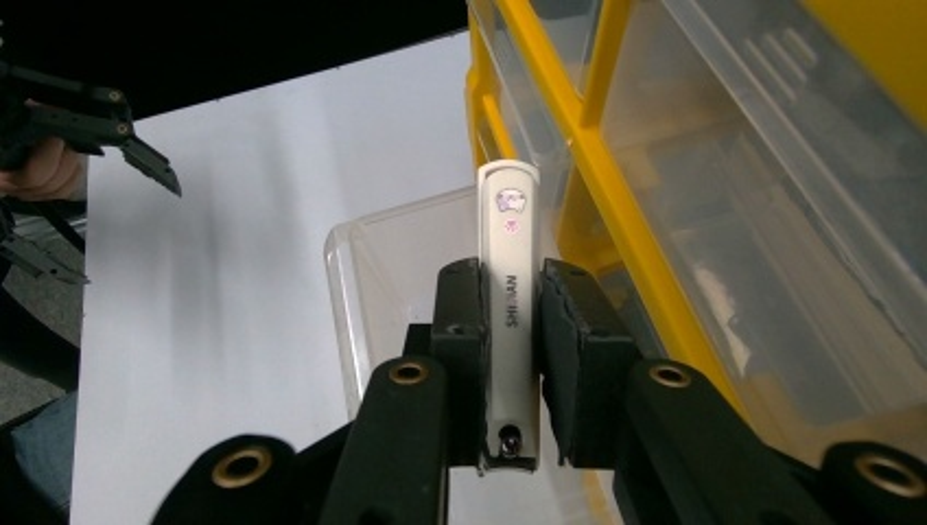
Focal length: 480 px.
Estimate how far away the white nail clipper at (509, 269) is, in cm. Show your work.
Physical span ≈ 5.7 cm
Opposite edges: (509, 160), (509, 467)
Span in pixels = 467 − 160 = 307 px
Distance = focal length × physical span / span in pixels = 480 × 5.7 / 307 = 8.9 cm
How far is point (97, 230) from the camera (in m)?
0.415
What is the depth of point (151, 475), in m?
0.328
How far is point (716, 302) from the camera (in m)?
0.128
